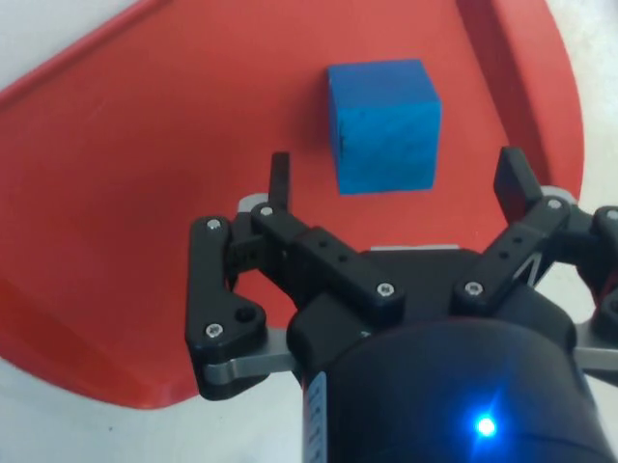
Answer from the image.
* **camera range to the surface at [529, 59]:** 28 centimeters
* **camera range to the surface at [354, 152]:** 24 centimeters
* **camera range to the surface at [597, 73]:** 32 centimeters
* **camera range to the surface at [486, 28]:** 28 centimeters
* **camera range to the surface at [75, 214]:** 36 centimeters
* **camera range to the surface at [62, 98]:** 31 centimeters
